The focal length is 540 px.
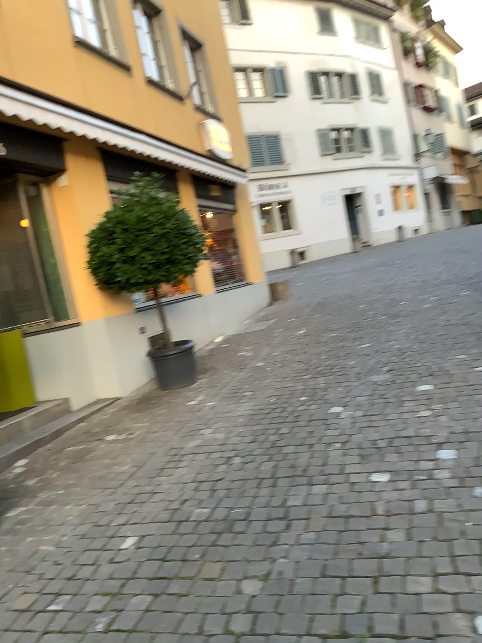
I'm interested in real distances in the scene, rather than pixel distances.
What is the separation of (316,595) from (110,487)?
1.83 metres

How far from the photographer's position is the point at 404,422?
3574 mm

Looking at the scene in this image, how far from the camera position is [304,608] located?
2.02 metres

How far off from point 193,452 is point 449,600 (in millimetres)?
2223

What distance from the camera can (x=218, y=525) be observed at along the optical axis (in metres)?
2.73

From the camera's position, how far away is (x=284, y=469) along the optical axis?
323 centimetres

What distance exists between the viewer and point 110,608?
2.25 metres

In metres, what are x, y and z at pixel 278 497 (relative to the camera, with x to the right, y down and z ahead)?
(0.21, 0.99, 2.89)

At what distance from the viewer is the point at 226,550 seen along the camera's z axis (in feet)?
8.18

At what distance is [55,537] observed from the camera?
2969 millimetres

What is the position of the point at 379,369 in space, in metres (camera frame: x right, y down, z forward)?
(1.28, 0.50, 4.92)

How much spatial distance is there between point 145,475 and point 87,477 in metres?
0.46

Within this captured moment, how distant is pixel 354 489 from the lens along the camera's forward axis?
9.20ft

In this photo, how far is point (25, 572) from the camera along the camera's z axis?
2.68 m

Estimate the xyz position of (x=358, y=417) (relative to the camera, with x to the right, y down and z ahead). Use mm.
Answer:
(856, 736, 3854)
